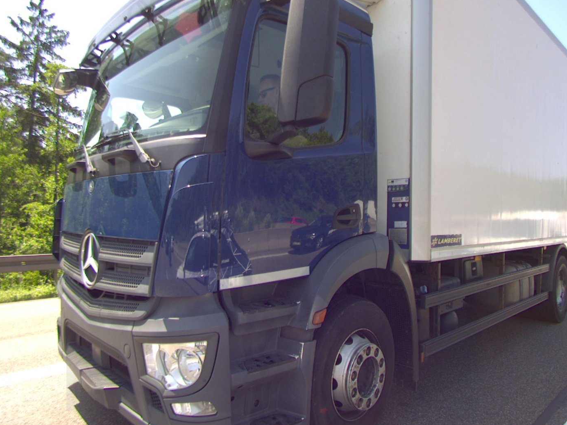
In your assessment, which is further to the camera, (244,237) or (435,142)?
(435,142)

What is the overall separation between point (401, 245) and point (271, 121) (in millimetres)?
1449

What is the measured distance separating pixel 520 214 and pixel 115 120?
4.41 meters

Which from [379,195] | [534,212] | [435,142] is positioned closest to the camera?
[435,142]

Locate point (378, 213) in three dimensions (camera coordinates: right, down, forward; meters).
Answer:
(0.68, 0.01, 3.00)

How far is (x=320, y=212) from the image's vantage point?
100 inches

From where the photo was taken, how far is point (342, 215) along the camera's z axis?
2.73 metres

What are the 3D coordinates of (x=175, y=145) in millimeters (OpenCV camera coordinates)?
(-624, -372, 2307)

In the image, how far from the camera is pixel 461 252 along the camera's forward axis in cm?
359

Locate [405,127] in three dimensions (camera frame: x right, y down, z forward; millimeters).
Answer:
(992, -672, 3423)

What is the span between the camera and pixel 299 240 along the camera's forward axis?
2378 mm

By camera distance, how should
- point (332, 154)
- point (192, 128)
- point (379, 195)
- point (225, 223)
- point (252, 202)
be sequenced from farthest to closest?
point (379, 195), point (332, 154), point (192, 128), point (252, 202), point (225, 223)

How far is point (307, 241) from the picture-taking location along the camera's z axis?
244cm

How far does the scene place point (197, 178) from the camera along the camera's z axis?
7.00 ft

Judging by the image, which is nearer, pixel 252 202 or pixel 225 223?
pixel 225 223

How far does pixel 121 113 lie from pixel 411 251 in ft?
9.45

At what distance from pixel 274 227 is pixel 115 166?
4.00ft

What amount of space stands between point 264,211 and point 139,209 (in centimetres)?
78

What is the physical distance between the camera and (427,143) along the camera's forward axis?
326 centimetres

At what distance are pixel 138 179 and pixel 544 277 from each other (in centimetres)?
564

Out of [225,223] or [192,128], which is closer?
[225,223]

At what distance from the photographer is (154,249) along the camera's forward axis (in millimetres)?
2306

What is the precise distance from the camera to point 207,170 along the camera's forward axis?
82.7 inches
